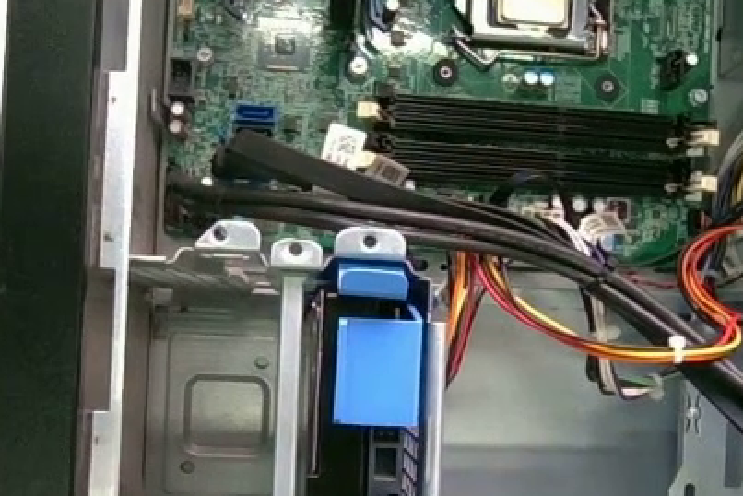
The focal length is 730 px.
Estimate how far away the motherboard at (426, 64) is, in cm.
33.0
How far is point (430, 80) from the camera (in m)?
0.322
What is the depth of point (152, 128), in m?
0.297
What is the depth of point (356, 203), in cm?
24.9
